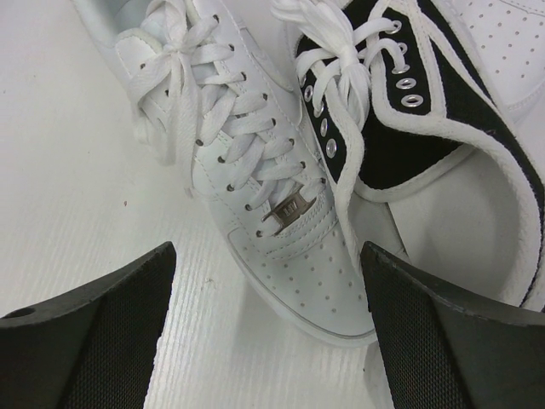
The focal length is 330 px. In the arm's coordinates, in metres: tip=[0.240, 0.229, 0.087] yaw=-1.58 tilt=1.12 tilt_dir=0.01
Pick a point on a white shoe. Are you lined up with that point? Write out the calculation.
White shoe: at (272, 213)
Spot straight below the gripper: (268, 255)
Gap right in the picture ≈ 0.003 m
Gap up in the picture ≈ 0.019 m
Picture right, in the arm's axes = (cos(yaw), sin(yaw)) = (cos(-1.58), sin(-1.58)) = (-0.009, -1.000)
Picture up, in the arm's axes = (-sin(yaw), cos(yaw)) = (1.000, -0.009)
Move = gap right * picture right + gap up * picture up = 0.003 * (-0.009, -1.000) + 0.019 * (1.000, -0.009) = (0.019, -0.003) m
Goal = tip + move = (0.240, 0.229) + (0.019, -0.003) = (0.259, 0.226) m
Length of the move = sqrt(0.019^2 + (-0.003)^2) = 0.019 m
Lined up (within 0.02 m)? 0.019 < 0.02, so yes
